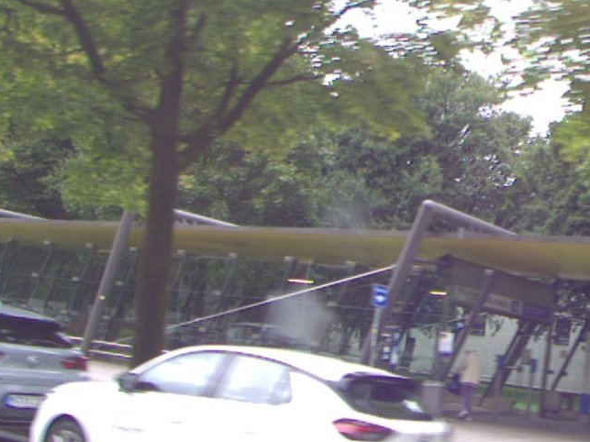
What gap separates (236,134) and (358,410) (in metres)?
10.0

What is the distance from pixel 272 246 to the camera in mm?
23647

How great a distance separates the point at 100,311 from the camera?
25224 mm

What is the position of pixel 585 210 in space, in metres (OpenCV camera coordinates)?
(11.04, -0.54, 33.77)

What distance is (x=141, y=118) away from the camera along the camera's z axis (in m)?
12.7

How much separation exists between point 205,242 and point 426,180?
60.1ft

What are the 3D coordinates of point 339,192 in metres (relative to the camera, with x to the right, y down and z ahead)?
(1.72, -1.04, 35.06)

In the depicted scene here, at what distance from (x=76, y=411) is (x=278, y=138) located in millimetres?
8000

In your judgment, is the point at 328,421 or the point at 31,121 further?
the point at 31,121

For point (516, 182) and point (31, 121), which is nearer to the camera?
point (31, 121)

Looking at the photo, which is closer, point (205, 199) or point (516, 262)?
point (516, 262)

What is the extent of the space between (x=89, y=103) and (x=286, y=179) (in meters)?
16.7

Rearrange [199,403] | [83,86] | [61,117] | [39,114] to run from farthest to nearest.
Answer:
[61,117] > [39,114] > [83,86] > [199,403]

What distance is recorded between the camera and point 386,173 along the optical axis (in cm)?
4027

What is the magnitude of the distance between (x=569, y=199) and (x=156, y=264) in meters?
25.6

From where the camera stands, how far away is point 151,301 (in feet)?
40.6

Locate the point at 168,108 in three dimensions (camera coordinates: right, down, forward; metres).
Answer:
(-1.54, -1.34, 12.63)

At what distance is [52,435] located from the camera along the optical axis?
8449 mm

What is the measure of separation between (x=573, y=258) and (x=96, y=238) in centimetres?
1528

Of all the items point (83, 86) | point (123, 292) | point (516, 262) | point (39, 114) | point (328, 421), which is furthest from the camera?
point (123, 292)

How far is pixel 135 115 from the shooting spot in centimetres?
1260

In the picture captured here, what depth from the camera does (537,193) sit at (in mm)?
40509

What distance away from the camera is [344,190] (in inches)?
1385
